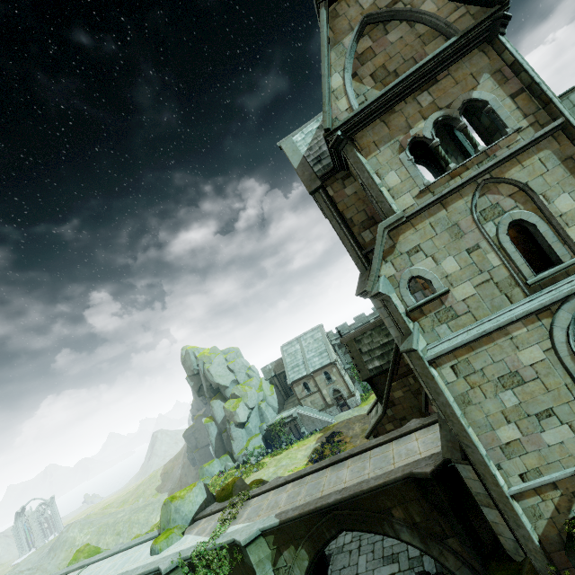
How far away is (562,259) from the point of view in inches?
349

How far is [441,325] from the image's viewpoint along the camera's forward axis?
977cm

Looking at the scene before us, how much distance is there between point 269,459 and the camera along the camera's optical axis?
126 feet

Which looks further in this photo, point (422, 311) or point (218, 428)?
point (218, 428)

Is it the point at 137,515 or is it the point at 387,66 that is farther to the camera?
the point at 137,515

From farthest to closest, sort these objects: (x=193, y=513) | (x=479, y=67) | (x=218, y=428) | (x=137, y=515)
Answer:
(x=137, y=515)
(x=218, y=428)
(x=193, y=513)
(x=479, y=67)

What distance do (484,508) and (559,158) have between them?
40.9ft

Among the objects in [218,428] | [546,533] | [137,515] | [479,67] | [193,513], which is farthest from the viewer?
[137,515]

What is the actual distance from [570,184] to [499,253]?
2808 millimetres

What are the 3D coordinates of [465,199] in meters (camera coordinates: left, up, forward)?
(-5.99, 2.94, 9.66)

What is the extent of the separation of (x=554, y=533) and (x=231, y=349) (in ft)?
167

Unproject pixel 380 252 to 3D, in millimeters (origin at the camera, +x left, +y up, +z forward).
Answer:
(-3292, 1257, 10180)

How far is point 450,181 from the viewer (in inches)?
386

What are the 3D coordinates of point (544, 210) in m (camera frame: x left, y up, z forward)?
(-8.06, 2.41, 9.01)

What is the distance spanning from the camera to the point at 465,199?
9656mm

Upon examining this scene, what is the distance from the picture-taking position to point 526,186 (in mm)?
9133

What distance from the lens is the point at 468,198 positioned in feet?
31.6

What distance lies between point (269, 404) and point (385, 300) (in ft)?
143

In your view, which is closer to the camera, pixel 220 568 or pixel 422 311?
pixel 422 311

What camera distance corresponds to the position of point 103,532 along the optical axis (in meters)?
59.1

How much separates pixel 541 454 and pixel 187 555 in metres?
16.8

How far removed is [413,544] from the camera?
11.7m

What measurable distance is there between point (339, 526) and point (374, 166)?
15.1m
